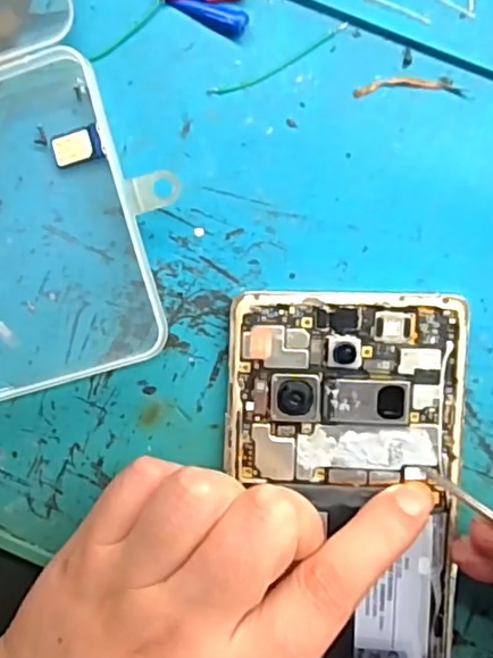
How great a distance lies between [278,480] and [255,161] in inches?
4.14

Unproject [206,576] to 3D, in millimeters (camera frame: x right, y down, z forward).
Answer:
(-12, 69, 177)

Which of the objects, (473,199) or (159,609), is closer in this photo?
(159,609)

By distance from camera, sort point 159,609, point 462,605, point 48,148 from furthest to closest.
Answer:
point 462,605 > point 48,148 > point 159,609

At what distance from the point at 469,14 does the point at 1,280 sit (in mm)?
172

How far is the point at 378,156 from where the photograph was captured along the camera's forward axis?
21.8 cm

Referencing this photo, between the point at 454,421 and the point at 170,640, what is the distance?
0.112 m

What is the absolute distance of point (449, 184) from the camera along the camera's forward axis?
22.0 cm

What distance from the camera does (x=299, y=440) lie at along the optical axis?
0.216 m

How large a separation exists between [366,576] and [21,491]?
0.116 meters

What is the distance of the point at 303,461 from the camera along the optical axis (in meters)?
0.216

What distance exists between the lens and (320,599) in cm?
18.6

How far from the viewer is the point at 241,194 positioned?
0.709 feet

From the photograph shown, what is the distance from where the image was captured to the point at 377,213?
0.720 feet

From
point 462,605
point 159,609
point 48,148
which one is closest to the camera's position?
point 159,609

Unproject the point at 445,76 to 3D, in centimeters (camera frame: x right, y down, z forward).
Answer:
(6.0, -7.9, 21.8)

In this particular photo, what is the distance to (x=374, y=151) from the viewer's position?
0.218 meters

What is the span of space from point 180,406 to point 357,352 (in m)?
0.060

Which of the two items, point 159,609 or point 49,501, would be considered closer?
point 159,609

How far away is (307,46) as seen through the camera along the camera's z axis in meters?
0.214

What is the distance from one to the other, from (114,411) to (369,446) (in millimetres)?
85

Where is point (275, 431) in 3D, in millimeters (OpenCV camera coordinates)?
(8, 34, 215)
